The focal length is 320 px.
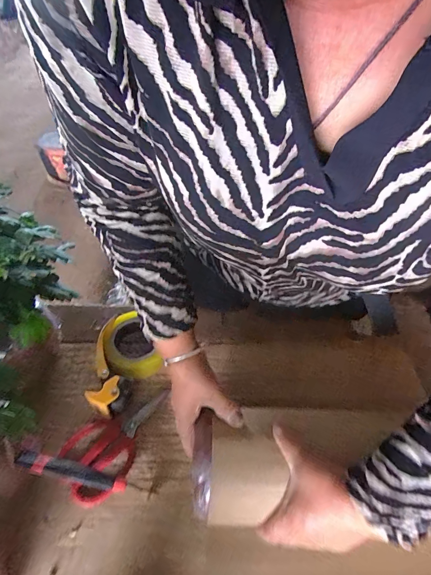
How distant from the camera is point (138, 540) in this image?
16.51 inches

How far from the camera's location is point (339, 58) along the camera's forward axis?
0.163 meters

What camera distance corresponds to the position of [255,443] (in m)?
0.383

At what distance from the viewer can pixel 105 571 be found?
39.8 centimetres

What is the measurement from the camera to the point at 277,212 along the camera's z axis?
0.231m

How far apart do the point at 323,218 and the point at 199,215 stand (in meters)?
0.091

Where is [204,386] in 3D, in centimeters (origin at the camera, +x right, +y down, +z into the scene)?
(-1.3, 12.0, 39.5)

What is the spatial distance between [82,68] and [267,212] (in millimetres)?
148

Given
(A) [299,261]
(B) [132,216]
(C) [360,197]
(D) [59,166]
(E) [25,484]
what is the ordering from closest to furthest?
(C) [360,197] < (A) [299,261] < (B) [132,216] < (E) [25,484] < (D) [59,166]

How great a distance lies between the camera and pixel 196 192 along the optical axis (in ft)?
0.756

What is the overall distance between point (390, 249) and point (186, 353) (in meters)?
0.266

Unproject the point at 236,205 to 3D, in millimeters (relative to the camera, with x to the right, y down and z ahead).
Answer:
(15, -59, 231)

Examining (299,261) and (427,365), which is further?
(427,365)

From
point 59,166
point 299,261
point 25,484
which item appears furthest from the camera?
point 59,166

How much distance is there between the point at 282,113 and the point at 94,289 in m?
1.442

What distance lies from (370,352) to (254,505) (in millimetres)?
384

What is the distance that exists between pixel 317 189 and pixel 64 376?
0.519 metres

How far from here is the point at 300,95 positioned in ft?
0.549

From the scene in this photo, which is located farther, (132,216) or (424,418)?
(132,216)

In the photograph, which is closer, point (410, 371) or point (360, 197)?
point (360, 197)

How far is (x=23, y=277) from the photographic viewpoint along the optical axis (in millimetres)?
447

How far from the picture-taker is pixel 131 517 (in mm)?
433

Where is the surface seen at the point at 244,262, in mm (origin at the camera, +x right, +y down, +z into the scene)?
(26, -23, 293)
